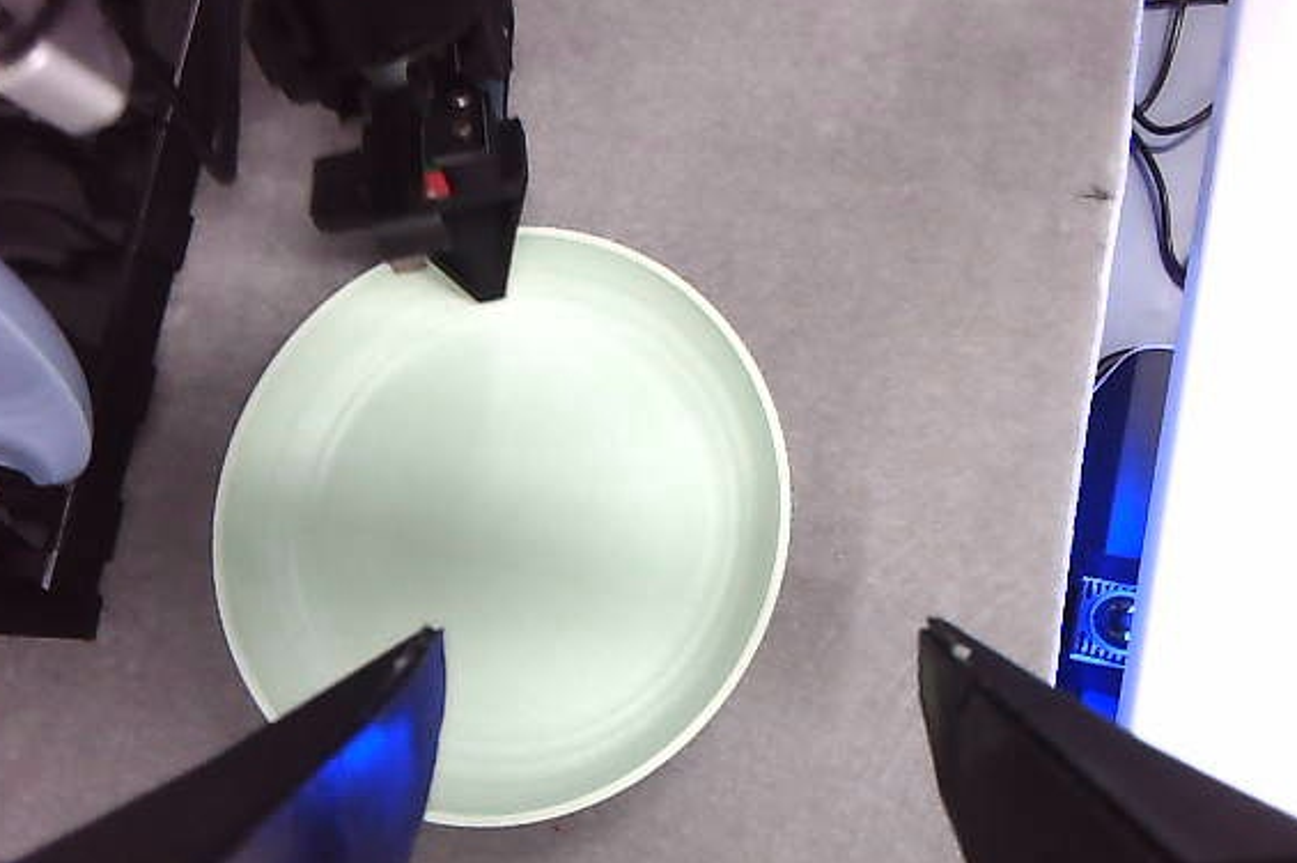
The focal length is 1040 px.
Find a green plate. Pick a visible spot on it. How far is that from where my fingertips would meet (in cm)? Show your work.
Where the fingertips would meet: at (682, 659), depth ≈ 13.3 cm
Green plate: at (506, 519), depth ≈ 36.6 cm
Forward = object depth - fingertip depth = 36.6 - 13.3 = 23.3 cm
Right of the fingertips ≈ -6.2 cm
Down from the fingertips ≈ -0.2 cm
Straight-line distance = √(forward² + right² + down²) = √(23.3² + (-6.2)² + (-0.2)²) = 24.1 cm
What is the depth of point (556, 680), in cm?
35.2
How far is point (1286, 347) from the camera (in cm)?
34.5
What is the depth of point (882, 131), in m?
0.374
